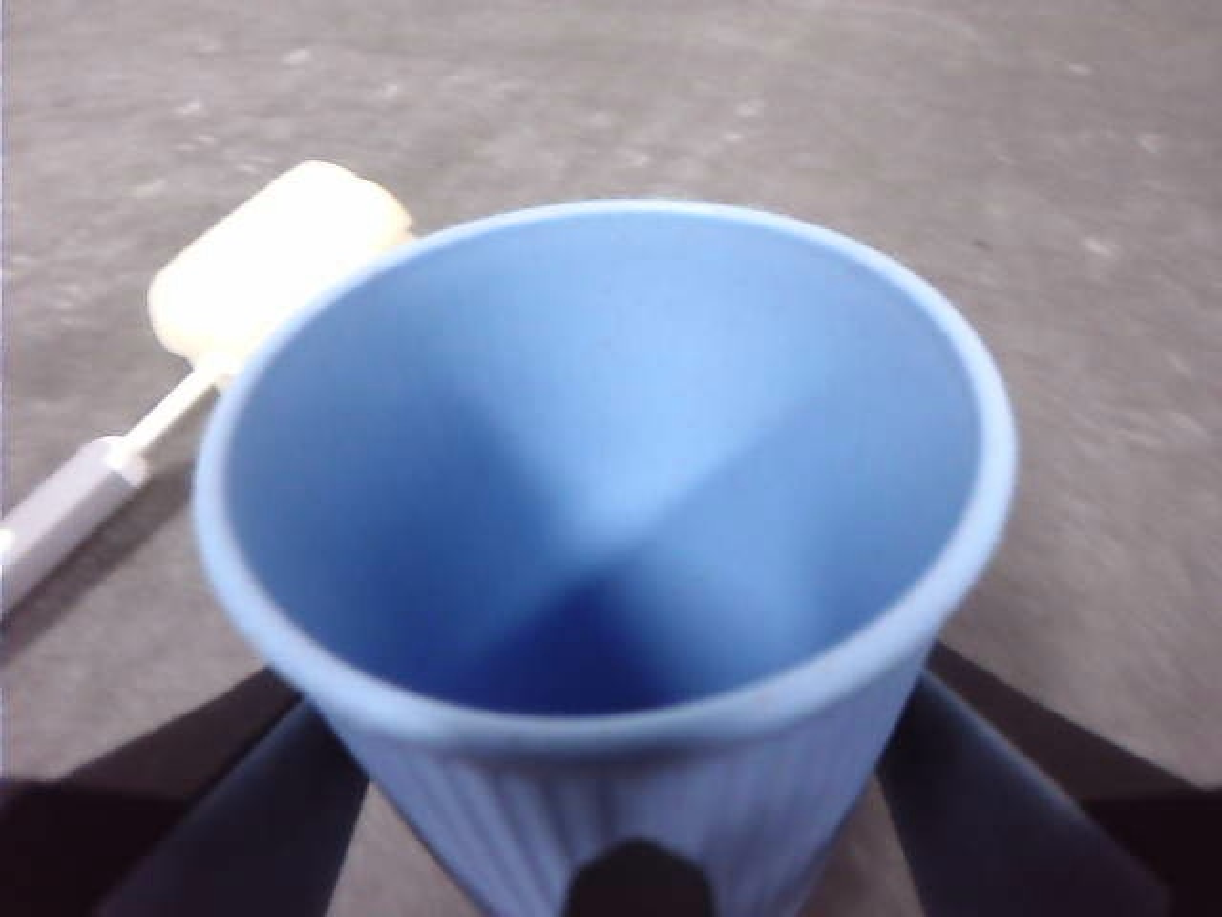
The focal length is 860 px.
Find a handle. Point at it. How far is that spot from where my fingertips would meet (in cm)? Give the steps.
Where the fingertips would meet: pixel (625, 622), depth ~ 13.4 cm
Handle: pixel (100, 478), depth ~ 22.1 cm
Ahead = object depth - fingertip depth = 22.1 - 13.4 = 8.7 cm
Right of the fingertips ~ -13.4 cm
Down from the fingertips ~ -2.0 cm
Distance = sqrt(ahead**2 + right**2 + down**2) = sqrt(8.7**2 + (-13.4)**2 + (-2.0)**2) = 16.1 cm
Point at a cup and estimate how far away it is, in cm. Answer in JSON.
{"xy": [608, 501], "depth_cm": 13.4}
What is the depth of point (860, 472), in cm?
10.3
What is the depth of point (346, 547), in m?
0.101
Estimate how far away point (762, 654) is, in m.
0.136
